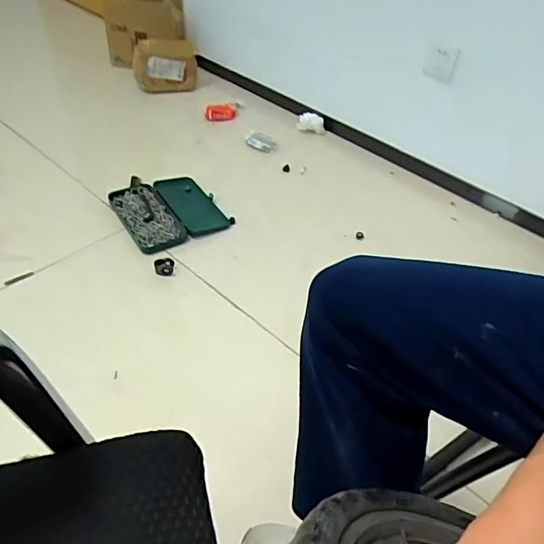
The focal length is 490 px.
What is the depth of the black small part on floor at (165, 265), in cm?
109.4
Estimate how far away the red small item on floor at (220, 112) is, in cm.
158.8
